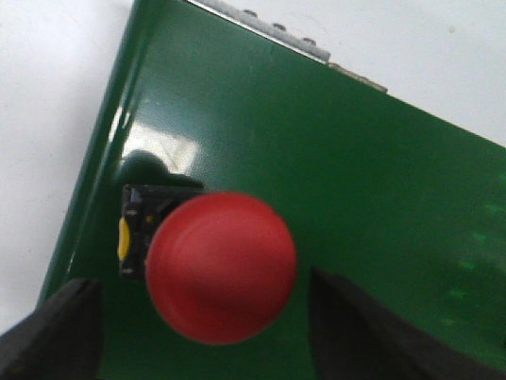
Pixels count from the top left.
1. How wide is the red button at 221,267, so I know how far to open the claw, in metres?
0.040 metres
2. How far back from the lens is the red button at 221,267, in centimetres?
12.0 centimetres
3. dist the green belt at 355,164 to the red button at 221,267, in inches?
4.3 inches
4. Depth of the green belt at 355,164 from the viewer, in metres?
0.204 metres
